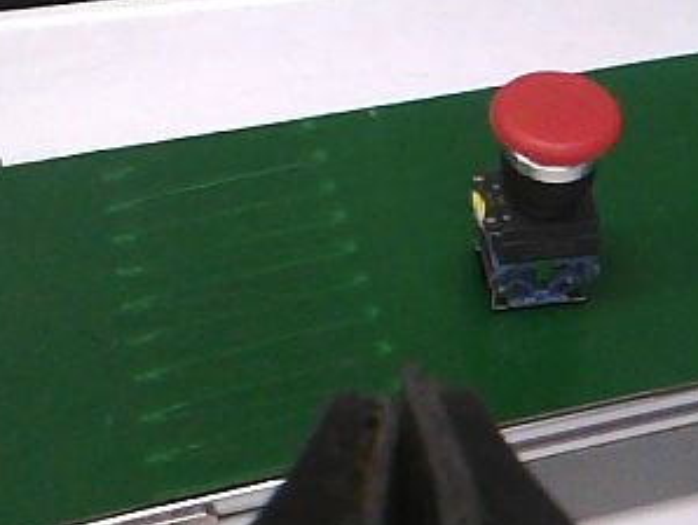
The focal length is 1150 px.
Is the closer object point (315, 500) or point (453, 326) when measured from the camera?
point (315, 500)

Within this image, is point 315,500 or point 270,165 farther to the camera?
point 270,165

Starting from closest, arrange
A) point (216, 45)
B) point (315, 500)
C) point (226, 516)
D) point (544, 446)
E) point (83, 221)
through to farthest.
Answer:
point (315, 500), point (226, 516), point (544, 446), point (83, 221), point (216, 45)

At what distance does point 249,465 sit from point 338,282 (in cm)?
7.3

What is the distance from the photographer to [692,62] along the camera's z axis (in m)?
0.454

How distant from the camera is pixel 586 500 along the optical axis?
1.289 ft

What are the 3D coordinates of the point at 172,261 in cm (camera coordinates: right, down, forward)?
(-5.9, -0.1, 38.9)

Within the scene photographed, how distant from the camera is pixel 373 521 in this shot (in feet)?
0.303

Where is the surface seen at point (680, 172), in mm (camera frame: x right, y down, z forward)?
(121, -33, 414)

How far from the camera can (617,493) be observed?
394mm

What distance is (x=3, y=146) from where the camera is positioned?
522 mm

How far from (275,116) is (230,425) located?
8.80 inches

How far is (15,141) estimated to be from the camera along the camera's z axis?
0.524 metres

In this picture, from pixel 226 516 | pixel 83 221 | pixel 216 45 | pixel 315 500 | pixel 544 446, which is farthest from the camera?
pixel 216 45

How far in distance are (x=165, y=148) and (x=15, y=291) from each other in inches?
3.10

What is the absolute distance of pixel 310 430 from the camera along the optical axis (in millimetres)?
345

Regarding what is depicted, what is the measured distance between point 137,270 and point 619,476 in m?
0.175

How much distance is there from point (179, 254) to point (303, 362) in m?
0.062

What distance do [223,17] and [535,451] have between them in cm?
31.4

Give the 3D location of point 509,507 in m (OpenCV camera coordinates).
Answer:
(0.013, 0.019, 0.092)

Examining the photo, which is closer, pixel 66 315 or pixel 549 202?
pixel 549 202

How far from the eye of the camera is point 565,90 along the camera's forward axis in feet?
1.082

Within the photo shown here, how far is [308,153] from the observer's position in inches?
16.61
